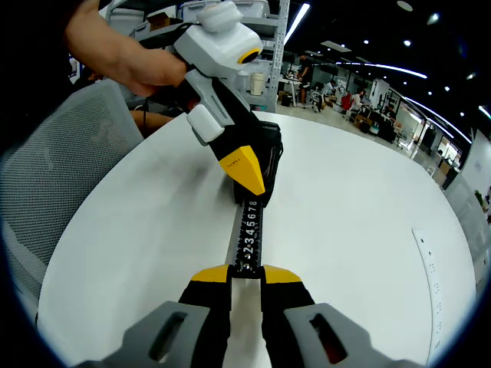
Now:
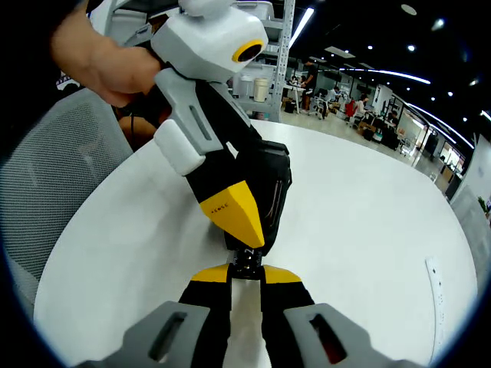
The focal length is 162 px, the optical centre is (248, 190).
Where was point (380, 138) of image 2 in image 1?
[376, 131]
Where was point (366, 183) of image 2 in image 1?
[353, 164]
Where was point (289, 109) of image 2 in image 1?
[285, 102]
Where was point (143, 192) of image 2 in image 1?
[158, 168]
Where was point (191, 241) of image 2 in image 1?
[203, 202]
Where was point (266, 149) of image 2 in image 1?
[263, 126]
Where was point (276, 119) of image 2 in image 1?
[273, 111]
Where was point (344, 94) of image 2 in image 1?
[341, 88]
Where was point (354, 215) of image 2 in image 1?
[340, 187]
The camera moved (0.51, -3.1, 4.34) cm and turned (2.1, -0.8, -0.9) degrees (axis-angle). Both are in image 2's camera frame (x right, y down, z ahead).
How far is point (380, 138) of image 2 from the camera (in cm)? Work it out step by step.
In image 1: (376, 131)
Lens distortion: too large to triangulate
Depth by eye ≈ 307.1 cm
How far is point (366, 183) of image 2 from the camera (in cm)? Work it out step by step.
In image 1: (353, 164)
Lens distortion: too large to triangulate
Depth by eye ≈ 27.1 cm
